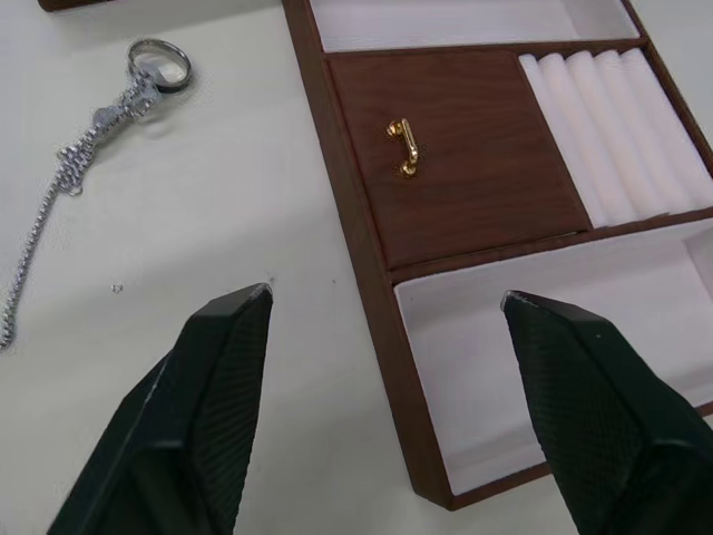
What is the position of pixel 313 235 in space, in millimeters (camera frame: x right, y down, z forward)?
(-15, -11, 158)

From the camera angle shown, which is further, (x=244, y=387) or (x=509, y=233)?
(x=509, y=233)

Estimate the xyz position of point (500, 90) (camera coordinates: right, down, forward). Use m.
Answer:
(0.053, -0.064, 0.158)

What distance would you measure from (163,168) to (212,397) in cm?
11.6

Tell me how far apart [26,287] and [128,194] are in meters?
0.042

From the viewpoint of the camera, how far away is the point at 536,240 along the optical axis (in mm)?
140

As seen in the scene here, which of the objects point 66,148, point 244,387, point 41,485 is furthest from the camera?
point 66,148

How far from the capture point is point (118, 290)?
0.454 feet

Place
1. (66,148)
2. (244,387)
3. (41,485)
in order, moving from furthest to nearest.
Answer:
(66,148), (41,485), (244,387)

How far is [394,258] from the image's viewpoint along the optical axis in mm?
126

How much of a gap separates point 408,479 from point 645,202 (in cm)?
13.3

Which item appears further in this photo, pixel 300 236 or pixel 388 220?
pixel 300 236

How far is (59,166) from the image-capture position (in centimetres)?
14.5

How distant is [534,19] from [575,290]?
13.8 cm

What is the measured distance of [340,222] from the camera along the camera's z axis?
0.162 metres

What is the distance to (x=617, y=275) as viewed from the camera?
0.178 metres

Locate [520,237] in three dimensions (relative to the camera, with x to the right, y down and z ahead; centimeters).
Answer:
(5.3, -0.9, 13.8)

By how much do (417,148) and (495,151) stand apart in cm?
2.9

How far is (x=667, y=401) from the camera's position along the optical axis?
0.060 metres

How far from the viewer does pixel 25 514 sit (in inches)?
4.52

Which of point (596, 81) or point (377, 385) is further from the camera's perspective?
point (596, 81)

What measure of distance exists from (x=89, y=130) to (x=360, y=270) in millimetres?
102

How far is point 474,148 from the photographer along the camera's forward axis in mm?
146
